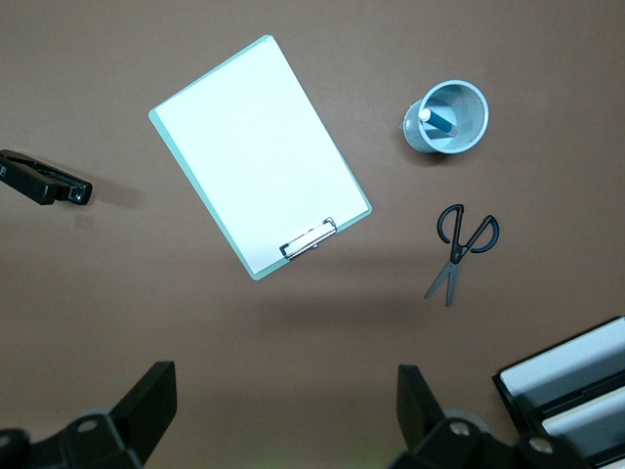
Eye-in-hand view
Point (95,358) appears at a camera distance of 638 millimeters.
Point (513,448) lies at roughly 103 millimeters from the camera.
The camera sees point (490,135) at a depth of 568 millimeters.
